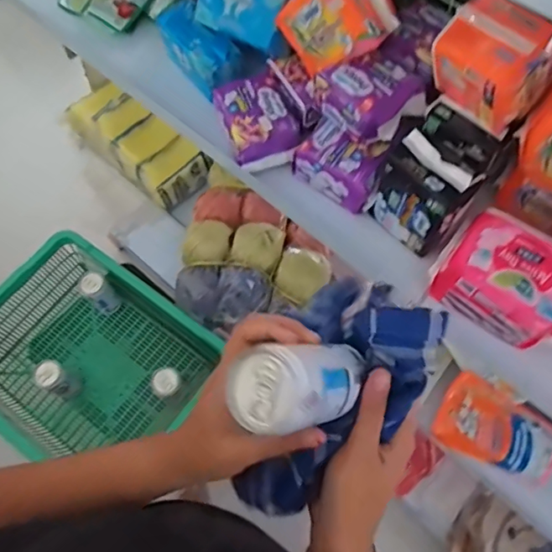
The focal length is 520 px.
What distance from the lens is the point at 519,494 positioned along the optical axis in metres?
1.121

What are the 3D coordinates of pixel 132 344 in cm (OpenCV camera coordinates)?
(-28.1, 13.4, 102.0)

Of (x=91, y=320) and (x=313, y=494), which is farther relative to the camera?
(x=91, y=320)

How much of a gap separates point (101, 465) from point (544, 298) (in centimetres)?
43.3

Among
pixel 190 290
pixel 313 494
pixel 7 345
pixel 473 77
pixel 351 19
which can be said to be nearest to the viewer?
pixel 313 494

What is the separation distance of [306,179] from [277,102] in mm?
104

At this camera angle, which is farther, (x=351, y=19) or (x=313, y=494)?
(x=351, y=19)

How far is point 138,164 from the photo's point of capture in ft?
3.476

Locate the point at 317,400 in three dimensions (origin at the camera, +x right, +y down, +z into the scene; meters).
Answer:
(0.024, 0.072, 0.299)

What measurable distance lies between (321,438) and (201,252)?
2.030 ft

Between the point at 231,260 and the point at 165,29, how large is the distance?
1.215 ft

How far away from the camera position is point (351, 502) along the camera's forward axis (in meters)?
0.344

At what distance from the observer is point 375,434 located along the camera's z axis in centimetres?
34.3

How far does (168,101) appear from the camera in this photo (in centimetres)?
121.6

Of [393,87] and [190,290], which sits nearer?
[393,87]

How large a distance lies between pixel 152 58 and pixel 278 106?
1.921ft

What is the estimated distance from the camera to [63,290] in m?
1.050

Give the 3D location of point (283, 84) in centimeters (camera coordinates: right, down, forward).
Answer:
(1.0, -25.2, 68.2)

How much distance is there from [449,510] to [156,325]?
0.801m

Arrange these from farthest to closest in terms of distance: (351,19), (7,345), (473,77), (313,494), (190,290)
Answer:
(7,345) → (190,290) → (351,19) → (473,77) → (313,494)

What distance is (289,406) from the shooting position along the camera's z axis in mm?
293

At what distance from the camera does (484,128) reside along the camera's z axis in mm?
572

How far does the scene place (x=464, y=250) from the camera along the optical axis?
0.555 m
